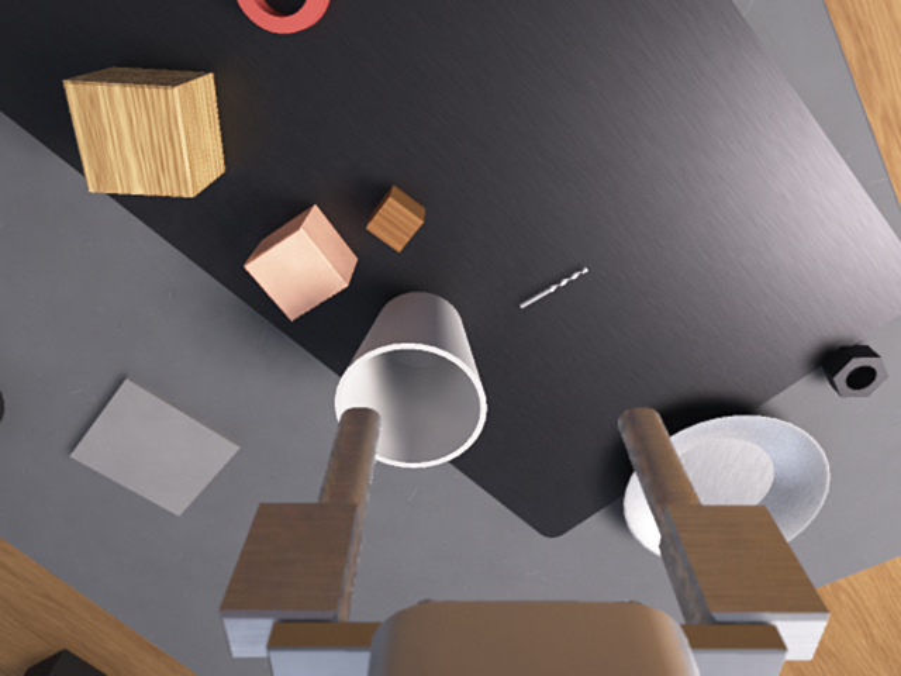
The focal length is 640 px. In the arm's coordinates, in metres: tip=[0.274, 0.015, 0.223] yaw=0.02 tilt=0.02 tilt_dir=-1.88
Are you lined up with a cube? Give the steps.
Cube: at (396, 218)
Going straight down, the gripper lands at: (477, 181)
Offset right in the picture ≈ -0.049 m
Offset up in the picture ≈ -0.015 m
Picture right, in the arm's axes = (cos(yaw), sin(yaw)) = (cos(0.02), sin(0.02)) = (1.000, 0.020)
Picture up, in the arm's axes = (-sin(yaw), cos(yaw)) = (-0.020, 1.000)
Move = offset right · picture right + offset up · picture up = -0.049 · (1.000, 0.020) + (-0.015) · (-0.020, 1.000) = (-0.049, -0.016) m
Target = tip + move = (0.274, 0.015) + (-0.049, -0.016) = (0.225, -0.001) m
Length of the move = √((-0.049)² + (-0.016)²) = 0.052 m
Lined up (within 0.02 m)? 0.052 ≥ 0.02, so no
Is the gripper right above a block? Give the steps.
Block: at (301, 264)
Going straight down, the gripper lands at: (477, 181)
Offset right in the picture ≈ -0.104 m
Offset up in the picture ≈ -0.036 m
Picture right, in the arm's axes = (cos(yaw), sin(yaw)) = (cos(0.02), sin(0.02)) = (1.000, 0.020)
Picture up, in the arm's axes = (-sin(yaw), cos(yaw)) = (-0.020, 1.000)
Move = offset right · picture right + offset up · picture up = -0.104 · (1.000, 0.020) + (-0.036) · (-0.020, 1.000) = (-0.103, -0.038) m
Target = tip + move = (0.274, 0.015) + (-0.103, -0.038) = (0.171, -0.023) m
Length of the move = √((-0.103)² + (-0.038)²) = 0.110 m
Lined up (within 0.02 m)? 0.110 ≥ 0.02, so no
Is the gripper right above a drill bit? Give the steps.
Drill bit: at (551, 288)
Going straight down, the gripper lands at: (477, 181)
Offset right in the picture ≈ 0.050 m
Offset up in the picture ≈ -0.070 m
Picture right, in the arm's axes = (cos(yaw), sin(yaw)) = (cos(0.02), sin(0.02)) = (1.000, 0.020)
Picture up, in the arm's axes = (-sin(yaw), cos(yaw)) = (-0.020, 1.000)
Move = offset right · picture right + offset up · picture up = 0.050 · (1.000, 0.020) + (-0.070) · (-0.020, 1.000) = (0.051, -0.069) m
Target = tip + move = (0.274, 0.015) + (0.051, -0.069) = (0.325, -0.054) m
Length of the move = √(0.051² + (-0.069)²) = 0.086 m
Lined up (within 0.02 m)? 0.086 ≥ 0.02, so no
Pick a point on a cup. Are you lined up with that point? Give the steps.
Cup: at (417, 382)
Going straight down, the gripper lands at: (477, 181)
Offset right in the picture ≈ -0.040 m
Offset up in the picture ≈ -0.133 m
Picture right, in the arm's axes = (cos(yaw), sin(yaw)) = (cos(0.02), sin(0.02)) = (1.000, 0.020)
Picture up, in the arm's axes = (-sin(yaw), cos(yaw)) = (-0.020, 1.000)
Move = offset right · picture right + offset up · picture up = -0.040 · (1.000, 0.020) + (-0.133) · (-0.020, 1.000) = (-0.037, -0.134) m
Target = tip + move = (0.274, 0.015) + (-0.037, -0.134) = (0.237, -0.119) m
Length of the move = √((-0.037)² + (-0.134)²) = 0.139 m
Lined up (within 0.02 m)? 0.139 ≥ 0.02, so no
